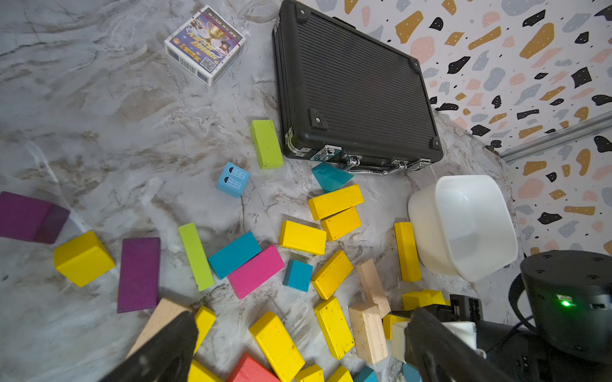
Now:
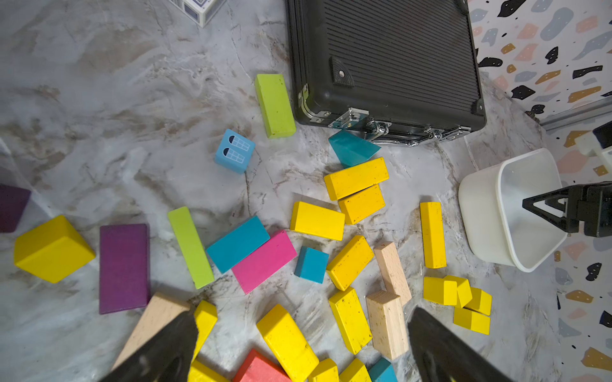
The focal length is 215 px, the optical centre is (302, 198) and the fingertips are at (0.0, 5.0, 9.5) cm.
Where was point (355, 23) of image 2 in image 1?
[329, 83]
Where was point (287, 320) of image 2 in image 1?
[276, 321]
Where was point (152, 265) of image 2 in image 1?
[161, 274]
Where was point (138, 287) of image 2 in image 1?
[150, 291]
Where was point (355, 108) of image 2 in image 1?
[330, 145]
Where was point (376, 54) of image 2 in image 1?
[346, 104]
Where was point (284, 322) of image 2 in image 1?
[273, 323]
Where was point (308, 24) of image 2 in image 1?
[291, 85]
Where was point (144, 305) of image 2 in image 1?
[154, 307]
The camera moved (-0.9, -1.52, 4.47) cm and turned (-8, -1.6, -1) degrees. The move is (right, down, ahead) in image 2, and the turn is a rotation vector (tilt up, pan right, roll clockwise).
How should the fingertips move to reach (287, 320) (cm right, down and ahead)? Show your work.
Same point in image 1: (276, 321)
Lens distortion: small
Without the rotation = (276, 321) rotated by (8, 1.6, 1) degrees = (282, 283)
Disparity in y = 283 − 320 = -37 px
Pixels from centre = 283 − 198 = 85 px
Depth = (focal length × move down − pixels from centre × move ahead) ÷ disparity = (215 × (-1.52) − 85 × 4.47) ÷ (-37) = (-326.8 − 379.95) ÷ (-37) = -706.75 ÷ (-37) = 19.1 cm
Right of the camera ≈ -1.3 cm
Down from the camera ≈ 10.1 cm
From the fingertips = (right, down, depth) − fingertips = (-1.3, 10.1, 19.1) − (0.0, 5.0, 9.5) = (-1.3, 5.1, 9.6) cm
Is that point where the fingertips would close? no
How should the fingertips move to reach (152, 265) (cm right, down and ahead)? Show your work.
Same point in image 1: (161, 274)
Lens distortion: small
Without the rotation = (161, 274) rotated by (8, 1.6, 1) degrees = (173, 238)
Disparity in y = 238 − 265 = -27 px
Pixels from centre = 238 − 198 = 40 px
Depth = (focal length × move down − pixels from centre × move ahead) ÷ disparity = (215 × (-1.52) − 40 × 4.47) ÷ (-27) = (-326.8 − 178.8) ÷ (-27) = -505.6 ÷ (-27) = 18.7 cm
Right of the camera ≈ -13.1 cm
Down from the camera ≈ 5.5 cm
From the fingertips = (right, down, depth) − fingertips = (-13.1, 5.5, 18.7) − (0.0, 5.0, 9.5) = (-13.1, 0.5, 9.2) cm
Is that point where the fingertips would close? no
